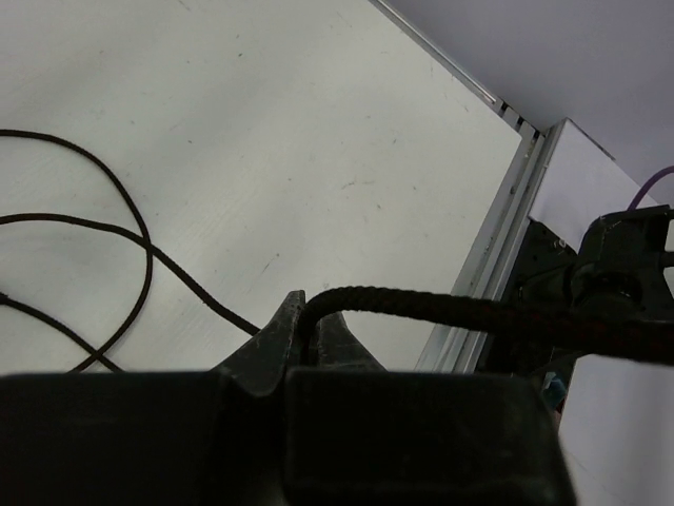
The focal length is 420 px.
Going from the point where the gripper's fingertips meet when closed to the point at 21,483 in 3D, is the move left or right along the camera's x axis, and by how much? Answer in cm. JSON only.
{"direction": "left", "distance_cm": 1.7}

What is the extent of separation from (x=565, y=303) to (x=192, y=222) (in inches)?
13.07

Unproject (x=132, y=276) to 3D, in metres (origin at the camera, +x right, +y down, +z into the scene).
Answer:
(-0.142, 0.014, 0.296)

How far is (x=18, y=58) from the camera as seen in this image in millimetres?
312

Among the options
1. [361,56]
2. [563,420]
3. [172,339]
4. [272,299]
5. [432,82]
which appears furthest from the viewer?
[432,82]

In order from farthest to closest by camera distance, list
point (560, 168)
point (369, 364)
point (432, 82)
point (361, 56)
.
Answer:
point (560, 168) → point (432, 82) → point (361, 56) → point (369, 364)

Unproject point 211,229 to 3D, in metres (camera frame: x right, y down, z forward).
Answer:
(-0.094, -0.022, 0.329)

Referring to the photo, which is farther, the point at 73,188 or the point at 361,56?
the point at 361,56

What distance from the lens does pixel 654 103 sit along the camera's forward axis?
1.621ft

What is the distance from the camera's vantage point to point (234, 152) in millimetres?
358

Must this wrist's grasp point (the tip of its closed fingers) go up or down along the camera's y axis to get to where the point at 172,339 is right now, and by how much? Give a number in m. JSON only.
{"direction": "down", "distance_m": 0.042}

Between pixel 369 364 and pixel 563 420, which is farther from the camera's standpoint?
pixel 563 420

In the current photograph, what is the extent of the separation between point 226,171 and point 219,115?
0.181 feet

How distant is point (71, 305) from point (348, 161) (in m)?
0.261

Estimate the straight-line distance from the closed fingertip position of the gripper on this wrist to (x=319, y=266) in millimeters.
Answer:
206

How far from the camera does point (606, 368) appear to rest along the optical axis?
0.455 meters

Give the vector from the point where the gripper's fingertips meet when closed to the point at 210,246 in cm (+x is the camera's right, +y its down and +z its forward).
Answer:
(-8.8, -2.5, 17.5)

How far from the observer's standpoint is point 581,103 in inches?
20.90

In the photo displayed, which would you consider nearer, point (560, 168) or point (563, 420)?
point (563, 420)

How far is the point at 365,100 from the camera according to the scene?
0.435 metres

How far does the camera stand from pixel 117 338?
0.911 feet

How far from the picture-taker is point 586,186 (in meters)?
0.535

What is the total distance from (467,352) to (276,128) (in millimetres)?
276

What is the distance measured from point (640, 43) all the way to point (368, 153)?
335 millimetres

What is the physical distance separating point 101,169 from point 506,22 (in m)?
0.479

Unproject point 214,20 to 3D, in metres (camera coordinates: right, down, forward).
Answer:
(-0.110, -0.227, 0.393)

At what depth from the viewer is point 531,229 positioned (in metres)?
0.466
